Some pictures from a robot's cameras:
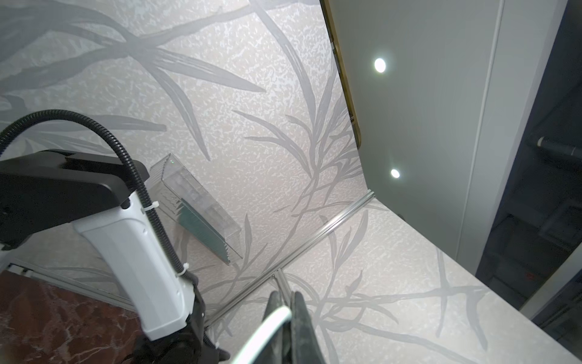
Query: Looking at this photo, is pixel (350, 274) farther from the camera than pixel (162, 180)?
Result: yes
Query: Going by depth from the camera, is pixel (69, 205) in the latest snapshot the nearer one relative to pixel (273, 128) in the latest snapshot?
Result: yes
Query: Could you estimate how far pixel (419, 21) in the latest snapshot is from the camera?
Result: roughly 1466 mm
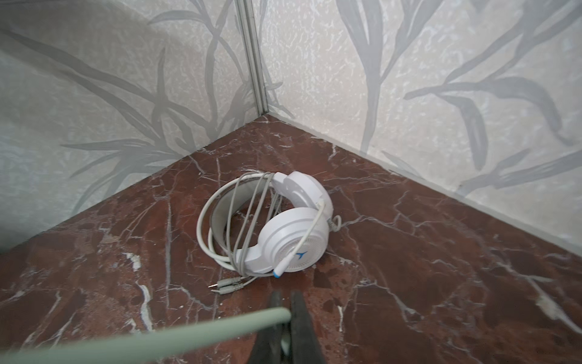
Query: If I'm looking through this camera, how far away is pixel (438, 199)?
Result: roughly 368 mm
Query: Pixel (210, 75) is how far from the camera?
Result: roughly 587 mm
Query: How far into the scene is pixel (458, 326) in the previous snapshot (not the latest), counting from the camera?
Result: roughly 592 mm
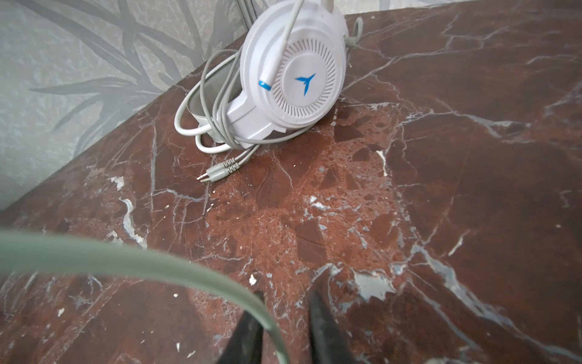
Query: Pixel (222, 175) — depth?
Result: roughly 218 mm
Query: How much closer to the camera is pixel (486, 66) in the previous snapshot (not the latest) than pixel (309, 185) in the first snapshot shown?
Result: 520 mm
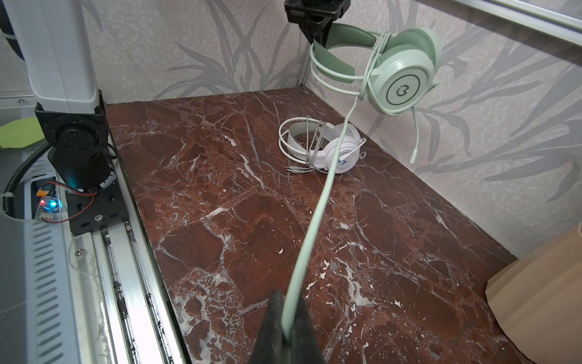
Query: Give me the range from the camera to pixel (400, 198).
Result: roughly 559 mm
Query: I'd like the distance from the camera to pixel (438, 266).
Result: roughly 440 mm
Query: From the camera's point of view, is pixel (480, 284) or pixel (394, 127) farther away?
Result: pixel (394, 127)
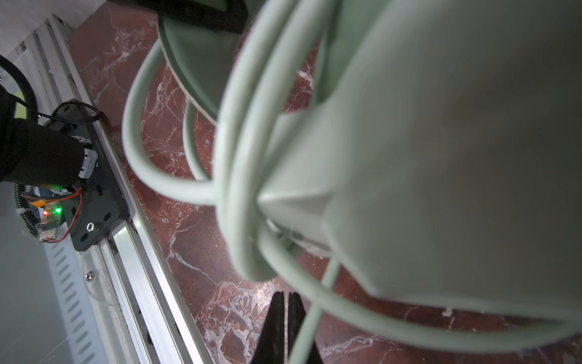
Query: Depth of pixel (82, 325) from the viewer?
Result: roughly 219 mm
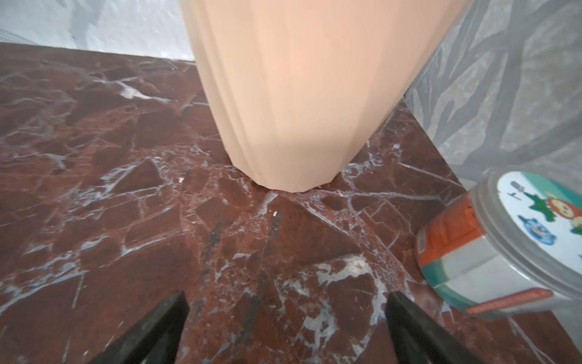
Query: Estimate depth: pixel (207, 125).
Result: roughly 263 mm
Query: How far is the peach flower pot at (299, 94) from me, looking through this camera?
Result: roughly 119 mm
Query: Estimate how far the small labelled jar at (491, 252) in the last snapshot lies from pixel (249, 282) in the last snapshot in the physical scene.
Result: roughly 170 mm
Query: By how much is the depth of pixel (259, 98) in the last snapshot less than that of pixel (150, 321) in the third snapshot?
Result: 27 mm
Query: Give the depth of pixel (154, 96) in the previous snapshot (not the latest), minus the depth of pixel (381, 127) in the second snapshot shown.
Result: -178 mm
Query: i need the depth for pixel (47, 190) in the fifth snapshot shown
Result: roughly 277 mm
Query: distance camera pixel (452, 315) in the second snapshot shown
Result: roughly 249 mm
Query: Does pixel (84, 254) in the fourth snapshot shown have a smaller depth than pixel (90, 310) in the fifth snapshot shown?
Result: no
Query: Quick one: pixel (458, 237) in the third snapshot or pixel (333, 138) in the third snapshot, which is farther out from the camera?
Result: pixel (333, 138) in the third snapshot
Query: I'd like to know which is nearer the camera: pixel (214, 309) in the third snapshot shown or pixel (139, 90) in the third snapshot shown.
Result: pixel (214, 309) in the third snapshot shown
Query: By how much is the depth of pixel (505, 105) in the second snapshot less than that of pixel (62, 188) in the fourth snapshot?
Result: 50 mm
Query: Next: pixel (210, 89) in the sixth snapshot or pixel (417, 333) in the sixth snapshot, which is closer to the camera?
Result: pixel (417, 333) in the sixth snapshot
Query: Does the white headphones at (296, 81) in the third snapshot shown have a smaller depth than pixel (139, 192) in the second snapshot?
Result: yes
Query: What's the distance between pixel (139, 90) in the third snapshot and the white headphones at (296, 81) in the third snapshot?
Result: roughly 519 mm
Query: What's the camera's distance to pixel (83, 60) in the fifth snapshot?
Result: roughly 323 mm
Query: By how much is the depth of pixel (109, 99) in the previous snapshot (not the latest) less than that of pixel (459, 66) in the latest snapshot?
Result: 46 mm
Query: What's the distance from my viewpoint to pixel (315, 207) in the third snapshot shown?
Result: roughly 163 mm
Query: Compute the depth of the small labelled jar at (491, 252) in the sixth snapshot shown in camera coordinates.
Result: roughly 135 mm
